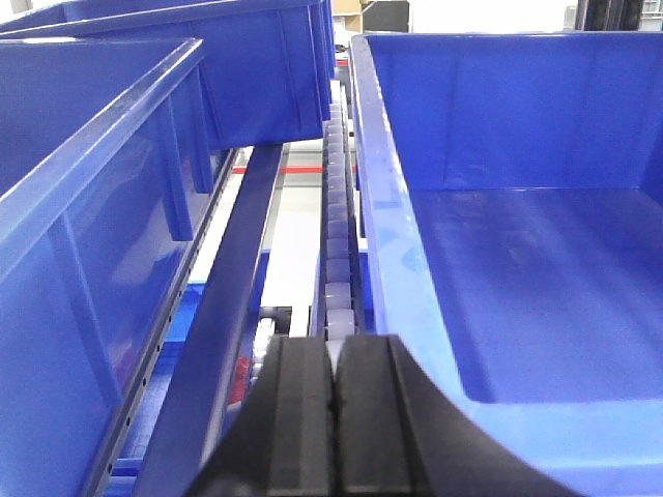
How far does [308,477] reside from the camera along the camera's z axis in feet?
0.226

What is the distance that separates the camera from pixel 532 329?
14.85 inches

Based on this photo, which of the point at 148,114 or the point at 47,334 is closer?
the point at 47,334

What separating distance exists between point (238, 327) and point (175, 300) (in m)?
0.094

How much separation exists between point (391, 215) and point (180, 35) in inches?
18.69

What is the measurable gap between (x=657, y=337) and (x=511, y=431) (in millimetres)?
322

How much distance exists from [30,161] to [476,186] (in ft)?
1.582

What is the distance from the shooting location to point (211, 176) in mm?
557

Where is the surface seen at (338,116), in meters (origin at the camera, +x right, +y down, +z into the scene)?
(0.011, -0.171, 0.762)

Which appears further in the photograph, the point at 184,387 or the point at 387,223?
the point at 184,387

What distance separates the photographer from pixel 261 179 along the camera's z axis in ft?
1.924

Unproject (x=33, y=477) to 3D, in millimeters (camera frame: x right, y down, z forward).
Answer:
(-136, 114, 236)

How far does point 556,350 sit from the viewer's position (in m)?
0.358

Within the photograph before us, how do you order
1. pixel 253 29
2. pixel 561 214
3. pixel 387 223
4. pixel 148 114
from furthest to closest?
pixel 253 29 → pixel 561 214 → pixel 148 114 → pixel 387 223

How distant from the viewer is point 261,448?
0.249 ft

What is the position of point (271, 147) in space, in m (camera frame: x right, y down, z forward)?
(-0.076, -0.108, 0.659)

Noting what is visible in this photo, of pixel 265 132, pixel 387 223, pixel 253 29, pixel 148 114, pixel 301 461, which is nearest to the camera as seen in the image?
pixel 301 461

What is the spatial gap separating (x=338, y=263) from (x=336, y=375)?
301mm

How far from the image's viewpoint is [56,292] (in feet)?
0.825

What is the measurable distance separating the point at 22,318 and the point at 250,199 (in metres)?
0.333

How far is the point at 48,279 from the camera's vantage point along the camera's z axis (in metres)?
0.244

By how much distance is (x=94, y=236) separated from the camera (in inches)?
11.61

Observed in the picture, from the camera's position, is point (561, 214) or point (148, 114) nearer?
point (148, 114)
